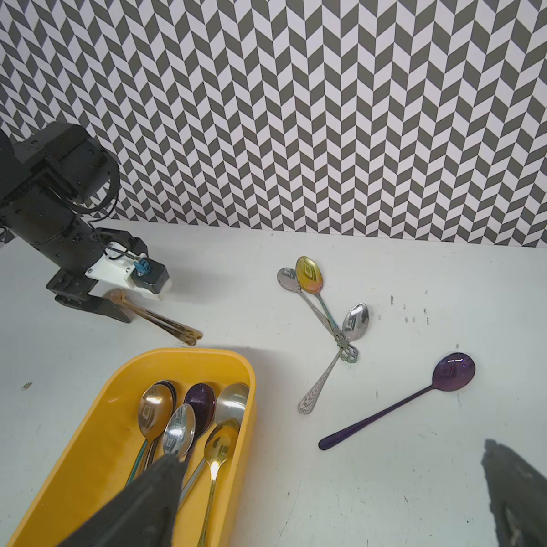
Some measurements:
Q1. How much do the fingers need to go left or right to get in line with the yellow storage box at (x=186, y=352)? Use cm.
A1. 14.6 centimetres to the left

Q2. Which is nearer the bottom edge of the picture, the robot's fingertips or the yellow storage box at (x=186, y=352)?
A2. The robot's fingertips

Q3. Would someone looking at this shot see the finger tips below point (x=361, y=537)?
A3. No

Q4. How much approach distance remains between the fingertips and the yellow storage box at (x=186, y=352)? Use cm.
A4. 22.0 centimetres

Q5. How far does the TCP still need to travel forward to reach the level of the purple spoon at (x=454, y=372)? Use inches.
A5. 9.2 inches

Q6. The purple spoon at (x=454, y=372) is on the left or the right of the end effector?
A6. Right

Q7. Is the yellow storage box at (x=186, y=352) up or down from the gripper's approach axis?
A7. Down

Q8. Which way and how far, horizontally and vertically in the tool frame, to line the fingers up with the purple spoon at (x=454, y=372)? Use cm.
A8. 17.6 centimetres to the right, then 17.5 centimetres down

